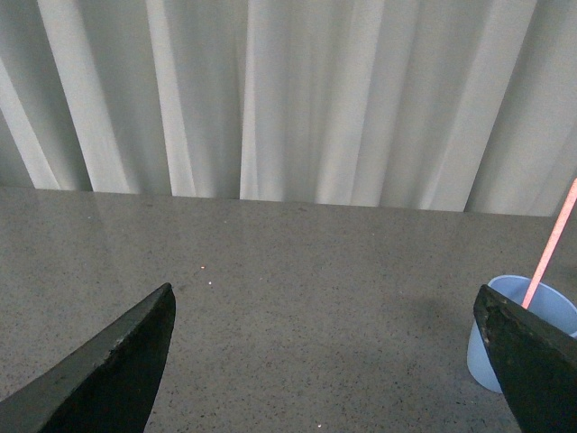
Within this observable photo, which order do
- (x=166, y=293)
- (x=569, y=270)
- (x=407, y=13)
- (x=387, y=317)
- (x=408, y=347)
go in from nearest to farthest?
(x=166, y=293)
(x=408, y=347)
(x=387, y=317)
(x=407, y=13)
(x=569, y=270)

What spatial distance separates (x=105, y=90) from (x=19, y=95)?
0.464ft

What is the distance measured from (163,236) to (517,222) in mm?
631

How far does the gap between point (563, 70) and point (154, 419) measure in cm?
70.3

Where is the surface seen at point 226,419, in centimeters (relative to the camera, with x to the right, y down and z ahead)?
(-5.7, 18.4, 33.2)

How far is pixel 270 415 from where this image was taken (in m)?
0.337

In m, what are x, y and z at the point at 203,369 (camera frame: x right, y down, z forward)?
(-0.089, 0.155, 0.376)

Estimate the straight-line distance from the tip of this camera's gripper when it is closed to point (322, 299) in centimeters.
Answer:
38.1

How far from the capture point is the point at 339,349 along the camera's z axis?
0.404 m

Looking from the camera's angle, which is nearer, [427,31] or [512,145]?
[427,31]

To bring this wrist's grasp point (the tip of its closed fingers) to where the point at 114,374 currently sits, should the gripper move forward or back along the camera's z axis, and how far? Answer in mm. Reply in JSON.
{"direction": "back", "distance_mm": 31}

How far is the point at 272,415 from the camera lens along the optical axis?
1.107 ft

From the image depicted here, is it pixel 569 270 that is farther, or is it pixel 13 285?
pixel 569 270

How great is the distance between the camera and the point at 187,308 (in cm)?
44.8

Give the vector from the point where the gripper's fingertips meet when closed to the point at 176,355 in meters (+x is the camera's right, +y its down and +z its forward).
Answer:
(-0.130, 0.124, 0.287)

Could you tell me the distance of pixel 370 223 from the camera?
640mm

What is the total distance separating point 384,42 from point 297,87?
0.148 metres

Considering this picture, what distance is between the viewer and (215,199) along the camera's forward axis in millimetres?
688

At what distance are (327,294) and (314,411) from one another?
165 mm

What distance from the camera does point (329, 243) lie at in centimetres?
58.2

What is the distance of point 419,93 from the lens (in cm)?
57.7

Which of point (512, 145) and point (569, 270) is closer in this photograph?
point (569, 270)

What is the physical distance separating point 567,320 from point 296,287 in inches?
11.60

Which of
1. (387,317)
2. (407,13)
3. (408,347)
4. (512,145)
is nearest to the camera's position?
(408,347)

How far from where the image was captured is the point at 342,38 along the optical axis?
0.529 meters

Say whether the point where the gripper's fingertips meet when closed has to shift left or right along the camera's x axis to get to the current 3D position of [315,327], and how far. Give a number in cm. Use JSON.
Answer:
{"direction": "right", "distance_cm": 2.4}

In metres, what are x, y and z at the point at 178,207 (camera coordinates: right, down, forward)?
(-0.200, -0.025, 0.659)
